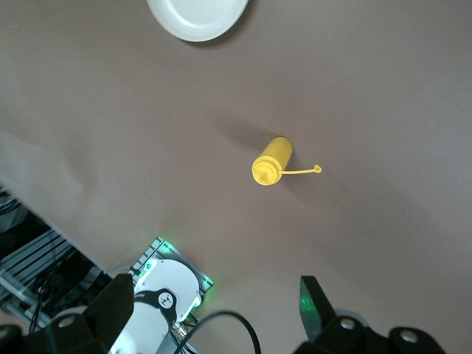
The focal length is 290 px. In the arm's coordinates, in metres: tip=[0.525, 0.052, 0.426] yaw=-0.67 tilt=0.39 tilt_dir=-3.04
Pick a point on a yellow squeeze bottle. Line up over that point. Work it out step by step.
Yellow squeeze bottle: pixel (269, 166)
Where the gripper would land: (292, 128)
Error right in the picture ≈ -0.017 m
Error up in the picture ≈ -0.028 m
Picture right, in the arm's axes = (cos(yaw), sin(yaw)) = (cos(-0.67), sin(-0.67)) = (0.784, -0.621)
Picture up, in the arm's axes = (-sin(yaw), cos(yaw)) = (0.621, 0.784)
Move = error right · picture right + error up · picture up = -0.017 · (0.784, -0.621) + (-0.028) · (0.621, 0.784) = (-0.031, -0.011) m
Target = tip + move = (0.525, 0.052) + (-0.031, -0.011) = (0.494, 0.041) m
Distance to move = √((-0.031)² + (-0.011)²) = 0.033 m
Lined up already (within 0.02 m)? 0.033 ≥ 0.02, so no
